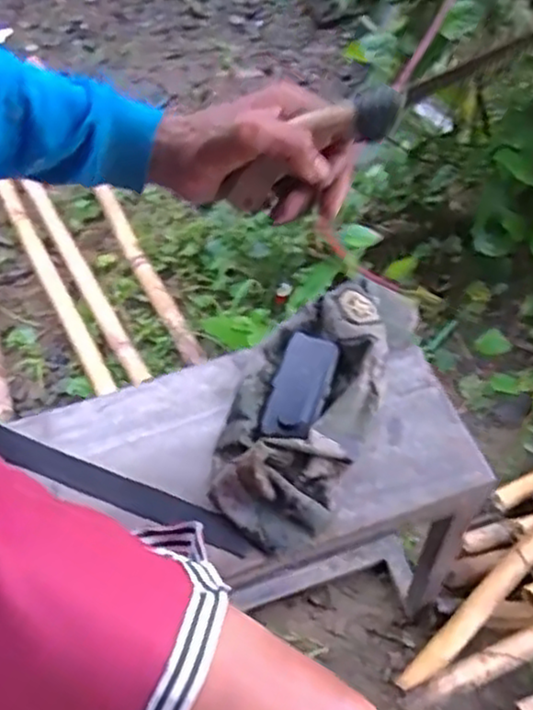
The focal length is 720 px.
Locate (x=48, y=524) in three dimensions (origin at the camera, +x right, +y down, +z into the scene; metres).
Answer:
(-0.148, 0.115, 0.495)

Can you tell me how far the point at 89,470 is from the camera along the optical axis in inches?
24.21

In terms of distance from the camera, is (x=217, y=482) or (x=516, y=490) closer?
(x=217, y=482)

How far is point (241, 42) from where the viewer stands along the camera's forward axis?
1826 millimetres

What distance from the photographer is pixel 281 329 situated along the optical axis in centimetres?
65.4

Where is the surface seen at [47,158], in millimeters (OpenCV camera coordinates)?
(-143, -129, 472)

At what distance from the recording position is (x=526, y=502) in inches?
37.55

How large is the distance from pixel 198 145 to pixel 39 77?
0.108 metres

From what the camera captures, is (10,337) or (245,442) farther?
(10,337)

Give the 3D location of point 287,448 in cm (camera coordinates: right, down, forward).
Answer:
(1.7, 7.4, 56.5)

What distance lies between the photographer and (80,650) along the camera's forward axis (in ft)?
1.448

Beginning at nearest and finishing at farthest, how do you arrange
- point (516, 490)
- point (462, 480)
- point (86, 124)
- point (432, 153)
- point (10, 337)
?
point (86, 124) < point (462, 480) < point (516, 490) < point (432, 153) < point (10, 337)

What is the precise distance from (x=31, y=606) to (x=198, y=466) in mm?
197

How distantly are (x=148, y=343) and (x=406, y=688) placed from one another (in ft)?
2.220

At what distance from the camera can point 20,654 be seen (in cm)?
44.0

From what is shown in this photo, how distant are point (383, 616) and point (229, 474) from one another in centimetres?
48.2

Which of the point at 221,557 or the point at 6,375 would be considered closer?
the point at 221,557

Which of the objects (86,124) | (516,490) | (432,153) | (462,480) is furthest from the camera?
(432,153)

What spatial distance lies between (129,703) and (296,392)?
274 mm

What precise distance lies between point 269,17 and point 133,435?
5.006ft

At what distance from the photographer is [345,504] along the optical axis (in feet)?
1.883

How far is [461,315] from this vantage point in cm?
122.3

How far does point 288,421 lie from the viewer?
590 mm
